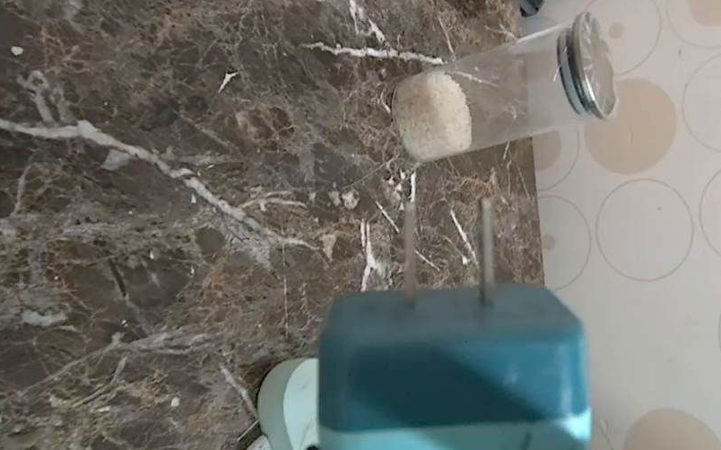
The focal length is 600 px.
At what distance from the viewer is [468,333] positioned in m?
0.09

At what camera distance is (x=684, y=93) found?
0.61 meters

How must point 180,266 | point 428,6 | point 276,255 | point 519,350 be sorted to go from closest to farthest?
point 519,350 < point 180,266 < point 276,255 < point 428,6

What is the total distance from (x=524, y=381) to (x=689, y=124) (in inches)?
24.62

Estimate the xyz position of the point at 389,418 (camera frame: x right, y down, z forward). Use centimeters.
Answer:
(0.5, 2.6, 9.1)

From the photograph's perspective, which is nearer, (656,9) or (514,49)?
(514,49)

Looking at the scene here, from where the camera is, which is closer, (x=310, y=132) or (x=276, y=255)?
(x=276, y=255)

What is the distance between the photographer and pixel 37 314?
0.849 ft

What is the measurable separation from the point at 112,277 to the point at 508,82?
0.26m

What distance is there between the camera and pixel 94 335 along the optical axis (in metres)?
0.28

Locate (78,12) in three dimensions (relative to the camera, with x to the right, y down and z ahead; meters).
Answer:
(-0.123, -0.090, 0.282)

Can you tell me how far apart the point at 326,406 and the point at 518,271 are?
20.18 inches

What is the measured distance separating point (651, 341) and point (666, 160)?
0.18m

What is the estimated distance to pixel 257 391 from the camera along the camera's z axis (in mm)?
333

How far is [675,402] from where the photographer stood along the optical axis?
0.59 metres

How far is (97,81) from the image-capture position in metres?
0.28

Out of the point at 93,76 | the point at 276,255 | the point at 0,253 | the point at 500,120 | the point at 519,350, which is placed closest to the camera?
the point at 519,350

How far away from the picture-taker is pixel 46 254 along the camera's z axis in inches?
10.37

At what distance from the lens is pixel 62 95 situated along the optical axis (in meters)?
0.27

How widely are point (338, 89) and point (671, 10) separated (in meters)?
0.45

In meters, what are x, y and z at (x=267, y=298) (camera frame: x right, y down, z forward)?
(-0.047, 0.036, 0.344)

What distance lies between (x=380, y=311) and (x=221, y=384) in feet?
0.77

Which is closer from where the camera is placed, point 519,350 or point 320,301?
point 519,350
